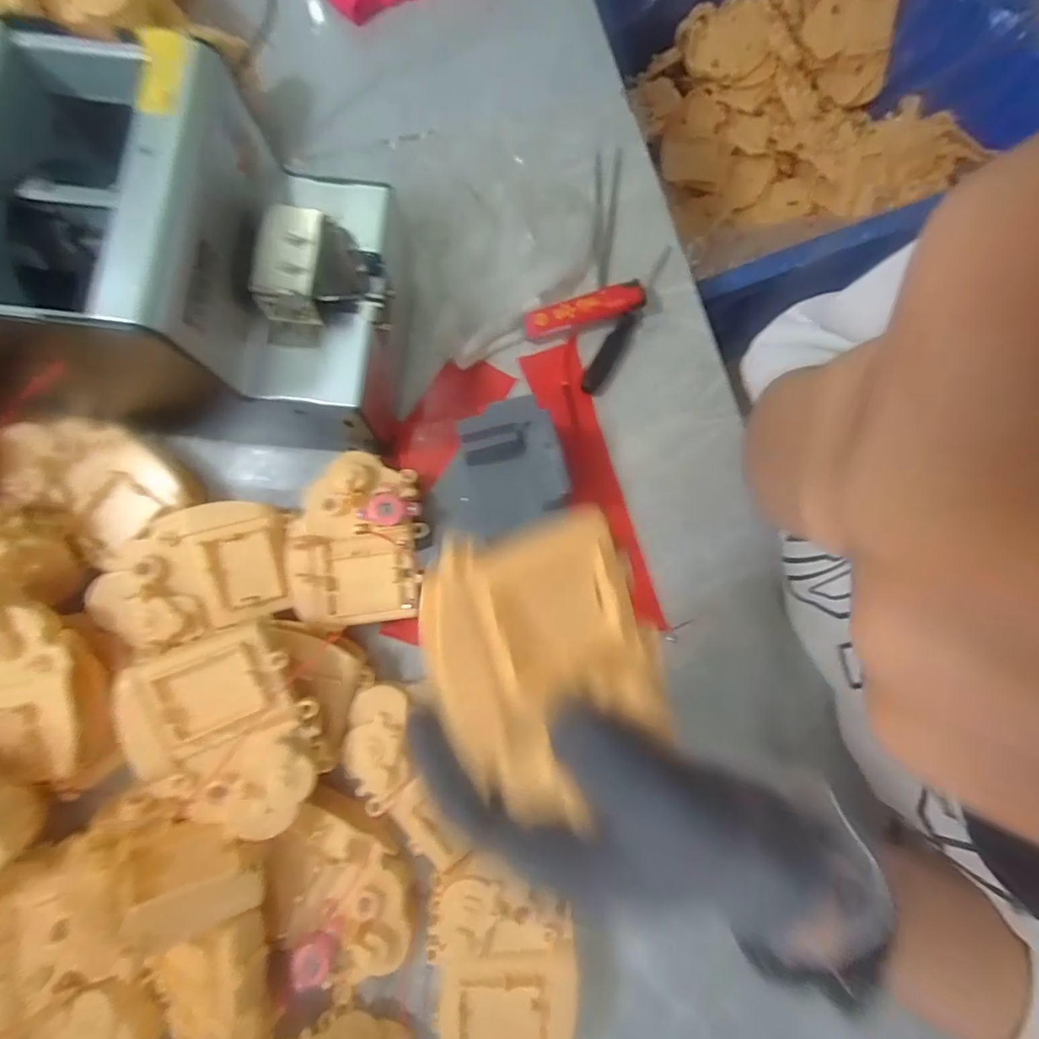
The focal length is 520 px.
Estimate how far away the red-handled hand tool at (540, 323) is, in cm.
33.9
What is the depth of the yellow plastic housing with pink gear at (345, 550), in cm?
30.1
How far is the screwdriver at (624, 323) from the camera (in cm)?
34.8
